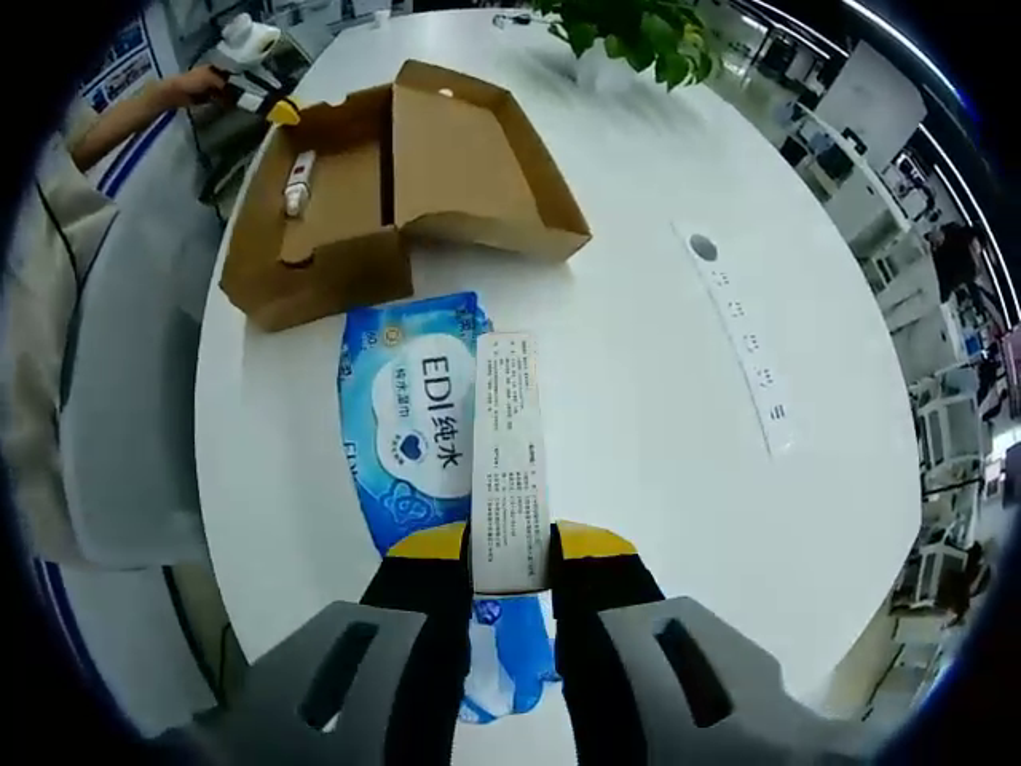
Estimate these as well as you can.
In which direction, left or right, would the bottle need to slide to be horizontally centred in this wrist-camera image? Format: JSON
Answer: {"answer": "right"}
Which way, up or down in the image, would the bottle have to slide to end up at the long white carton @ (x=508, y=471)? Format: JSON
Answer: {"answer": "down"}
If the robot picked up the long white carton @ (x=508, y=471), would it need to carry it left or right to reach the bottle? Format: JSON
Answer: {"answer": "left"}
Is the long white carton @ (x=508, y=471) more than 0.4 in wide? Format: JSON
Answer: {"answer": true}
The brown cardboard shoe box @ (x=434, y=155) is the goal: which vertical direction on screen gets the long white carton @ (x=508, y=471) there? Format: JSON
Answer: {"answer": "up"}
